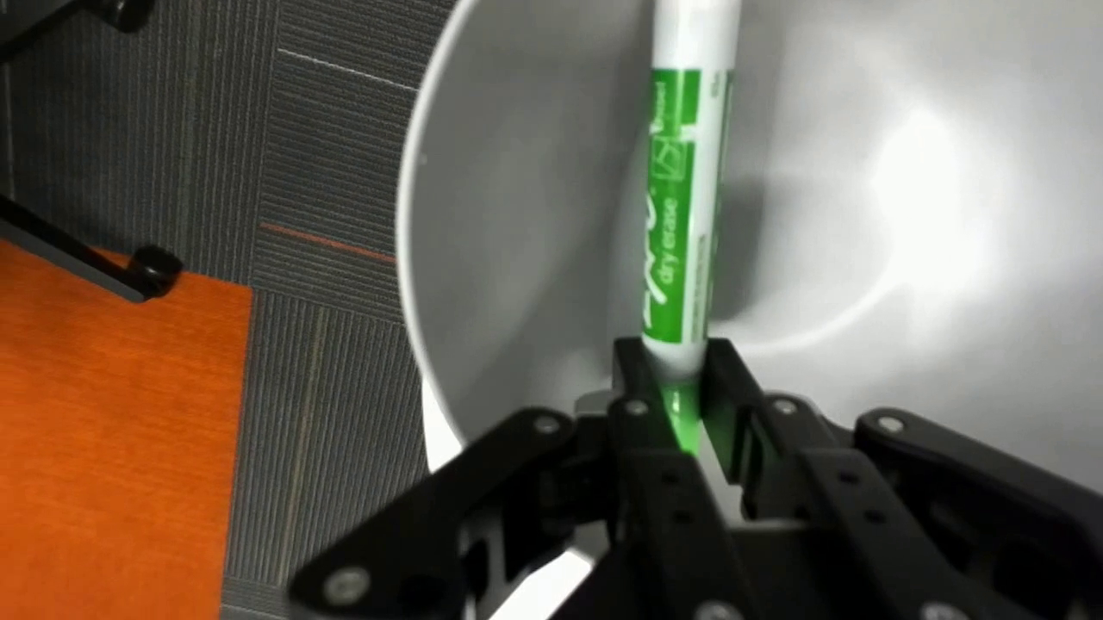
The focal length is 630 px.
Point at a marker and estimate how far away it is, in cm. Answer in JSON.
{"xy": [679, 207], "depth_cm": 13.9}
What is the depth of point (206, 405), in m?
1.054
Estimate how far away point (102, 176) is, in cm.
91.0
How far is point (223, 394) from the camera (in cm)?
104.6
